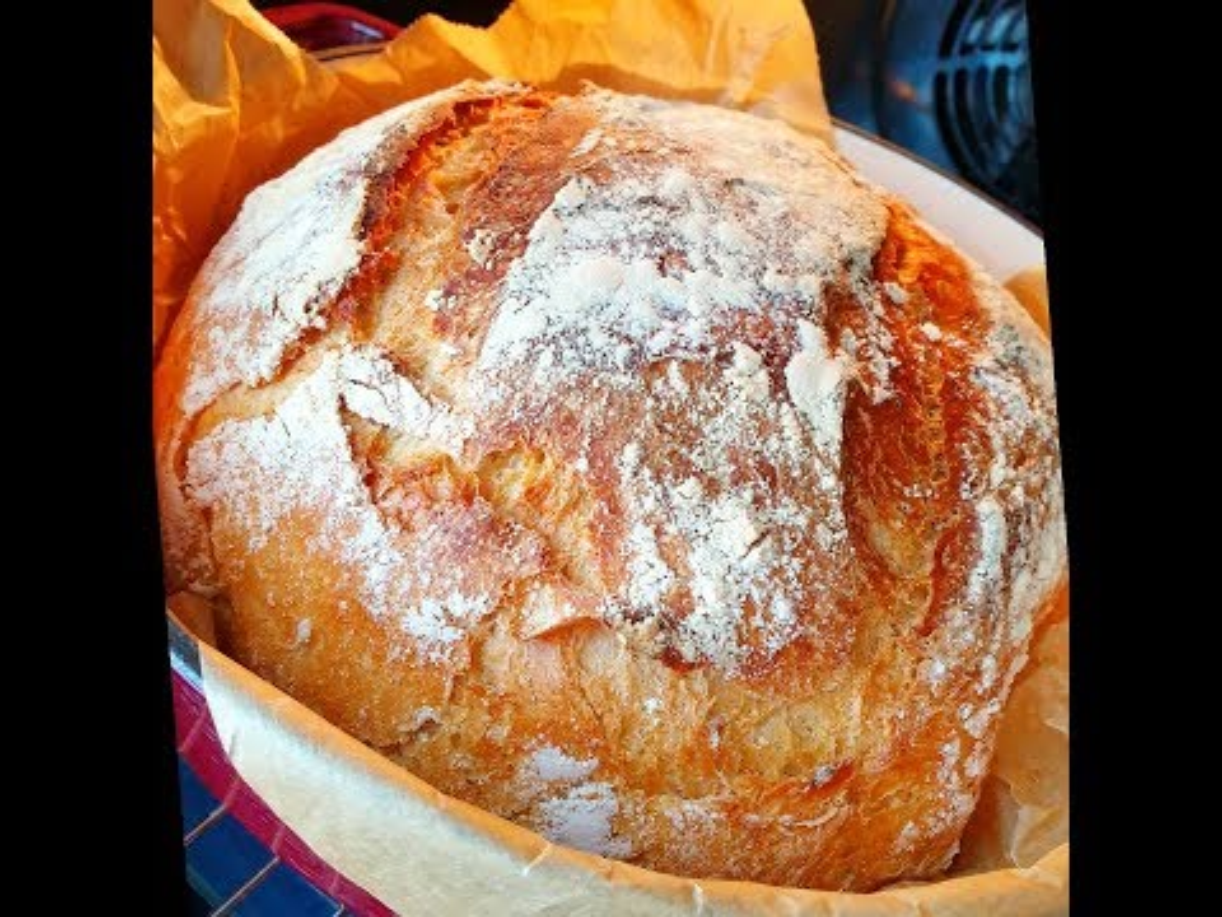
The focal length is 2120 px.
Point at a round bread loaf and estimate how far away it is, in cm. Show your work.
Pixel: (622, 480)
Edge pixels: (202, 281), (1019, 663)
Span in the image = √((1019 - 202)² + (663 - 281)²) = 902 px
Real span ≈ 22.5 cm
Distance = focal length · real span / span in the image = 2120 · 22.5 / 902 = 52.9 cm
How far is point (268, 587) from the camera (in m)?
0.529
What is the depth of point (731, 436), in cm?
52.0
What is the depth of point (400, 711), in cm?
51.3
